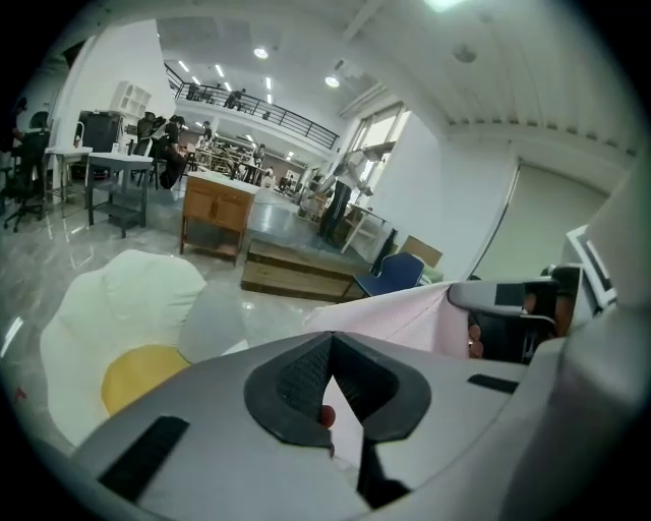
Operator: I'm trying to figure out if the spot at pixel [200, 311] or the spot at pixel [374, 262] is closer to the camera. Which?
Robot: The nearer one is the spot at pixel [200, 311].
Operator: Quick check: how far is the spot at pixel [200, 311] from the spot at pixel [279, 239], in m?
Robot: I'd say 1.35 meters.
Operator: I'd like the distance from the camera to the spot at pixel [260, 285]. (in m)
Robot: Its depth is about 1.20 meters.
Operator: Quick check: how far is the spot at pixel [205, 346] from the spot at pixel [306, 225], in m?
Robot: Roughly 2.58 meters in a straight line.
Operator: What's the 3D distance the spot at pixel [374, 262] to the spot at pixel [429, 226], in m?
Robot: Close to 0.97 meters.
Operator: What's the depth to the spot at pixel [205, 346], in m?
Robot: 0.43 meters from the camera.
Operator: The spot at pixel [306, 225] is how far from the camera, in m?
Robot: Close to 2.84 meters.
